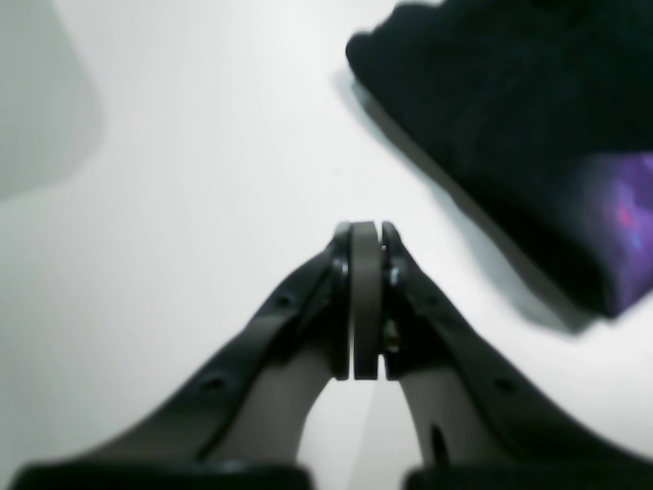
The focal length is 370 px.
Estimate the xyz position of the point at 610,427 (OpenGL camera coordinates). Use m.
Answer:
(0.117, -0.075, -0.140)

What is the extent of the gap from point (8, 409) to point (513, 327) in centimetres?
29.1

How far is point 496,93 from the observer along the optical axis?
20.5 centimetres

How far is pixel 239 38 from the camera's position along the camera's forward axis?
0.305 meters

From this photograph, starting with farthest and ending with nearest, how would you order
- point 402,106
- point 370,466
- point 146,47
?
point 146,47, point 402,106, point 370,466

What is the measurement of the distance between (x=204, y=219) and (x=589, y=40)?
0.257 metres

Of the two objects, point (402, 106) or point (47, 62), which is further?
point (47, 62)

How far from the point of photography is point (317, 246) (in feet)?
0.696

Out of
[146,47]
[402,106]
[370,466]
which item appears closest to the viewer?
[370,466]

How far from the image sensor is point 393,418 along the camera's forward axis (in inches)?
6.57

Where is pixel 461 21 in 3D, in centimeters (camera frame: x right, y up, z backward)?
(8.9, 14.6, -23.5)

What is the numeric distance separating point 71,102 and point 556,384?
416 mm

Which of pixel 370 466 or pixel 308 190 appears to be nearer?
pixel 370 466

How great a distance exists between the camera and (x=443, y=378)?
7.0cm

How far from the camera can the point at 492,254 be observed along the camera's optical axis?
18.1 centimetres

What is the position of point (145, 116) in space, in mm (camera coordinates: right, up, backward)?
(-140, 100, -301)

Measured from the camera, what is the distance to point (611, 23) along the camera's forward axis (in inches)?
8.05

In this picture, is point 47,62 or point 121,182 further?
point 47,62

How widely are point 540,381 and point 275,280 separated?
0.464ft

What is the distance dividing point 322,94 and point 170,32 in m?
0.178

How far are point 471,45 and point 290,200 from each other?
15.0 centimetres

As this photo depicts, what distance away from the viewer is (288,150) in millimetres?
245

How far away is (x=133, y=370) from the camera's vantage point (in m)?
0.217
